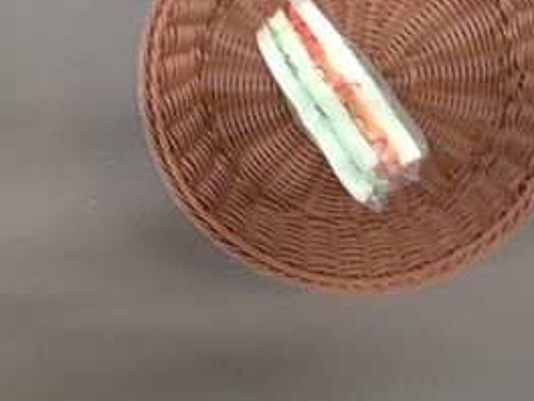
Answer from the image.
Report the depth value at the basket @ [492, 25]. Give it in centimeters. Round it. Depth: 54 centimeters.
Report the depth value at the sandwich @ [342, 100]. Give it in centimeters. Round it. Depth: 48 centimeters.
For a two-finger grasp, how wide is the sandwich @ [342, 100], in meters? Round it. 0.05 meters
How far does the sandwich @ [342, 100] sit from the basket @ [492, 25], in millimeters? Around 137 millimeters, point to point.
